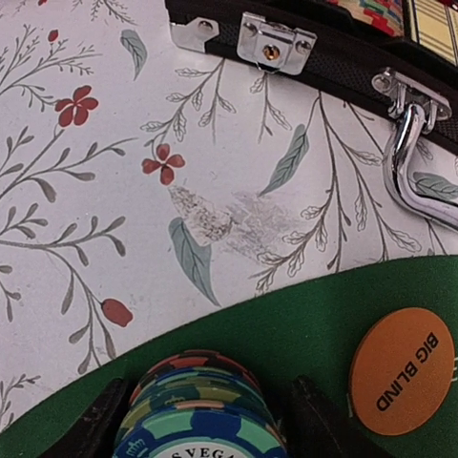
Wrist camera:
Operator: left or right of the gripper, the orange disc?
Robot: right
Operator: Tell me the sideways offset of the black case at column 352, row 52 relative to the end effector. (in cm)
Robot: right 5.1 cm
Operator: As viewed from the wrist camera, by how much is the orange disc above or below the gripper's line? (in cm)
Robot: up 0.3 cm
Operator: up or down in the picture so the gripper points at the black case at column 352, row 52
Robot: up
Operator: What's the depth of the black case at column 352, row 52 in this frame? (in cm)
Robot: ~9.6 cm
